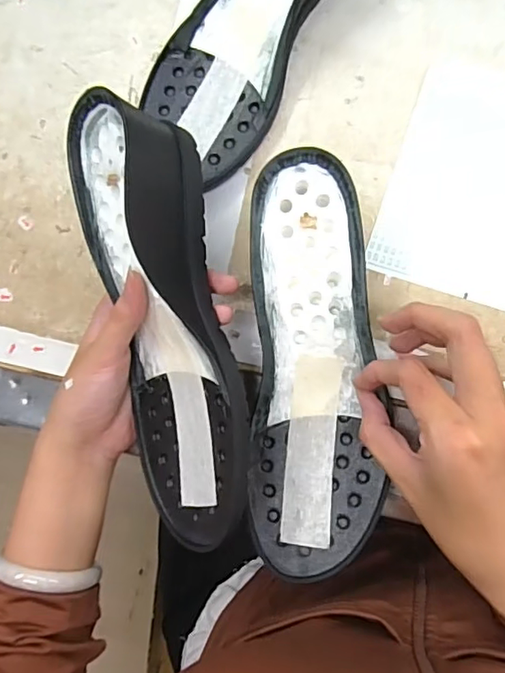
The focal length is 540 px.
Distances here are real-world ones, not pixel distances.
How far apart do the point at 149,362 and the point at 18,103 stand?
8.87 inches

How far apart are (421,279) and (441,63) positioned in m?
0.147

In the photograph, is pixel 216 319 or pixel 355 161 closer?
pixel 216 319

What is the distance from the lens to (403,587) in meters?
0.330

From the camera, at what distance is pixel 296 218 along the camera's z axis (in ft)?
1.045

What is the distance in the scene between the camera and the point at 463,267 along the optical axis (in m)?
0.352

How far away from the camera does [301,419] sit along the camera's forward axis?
34.6cm

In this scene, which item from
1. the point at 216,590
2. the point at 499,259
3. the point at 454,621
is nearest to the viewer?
the point at 454,621

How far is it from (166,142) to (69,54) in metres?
0.168

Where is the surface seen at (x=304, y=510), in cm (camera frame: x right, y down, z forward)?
(3.3, 11.1, 33.9)

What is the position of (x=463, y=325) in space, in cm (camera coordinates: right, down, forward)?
(10.5, -0.5, 26.6)

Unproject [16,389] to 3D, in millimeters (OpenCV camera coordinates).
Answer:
(-181, 41, 410)

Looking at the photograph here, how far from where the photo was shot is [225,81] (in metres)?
0.375

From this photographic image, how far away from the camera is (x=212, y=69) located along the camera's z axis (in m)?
0.378

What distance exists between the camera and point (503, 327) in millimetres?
344

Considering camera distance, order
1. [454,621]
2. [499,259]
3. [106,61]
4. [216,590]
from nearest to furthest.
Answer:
[454,621], [499,259], [106,61], [216,590]

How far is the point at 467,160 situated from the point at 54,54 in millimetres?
309

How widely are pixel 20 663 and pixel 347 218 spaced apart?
0.330 metres

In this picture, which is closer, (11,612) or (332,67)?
(11,612)

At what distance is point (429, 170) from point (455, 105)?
0.155ft

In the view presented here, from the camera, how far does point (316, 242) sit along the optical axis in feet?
1.044

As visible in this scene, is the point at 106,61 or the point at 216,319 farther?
the point at 106,61

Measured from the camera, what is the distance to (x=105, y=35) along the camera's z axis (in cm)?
39.7
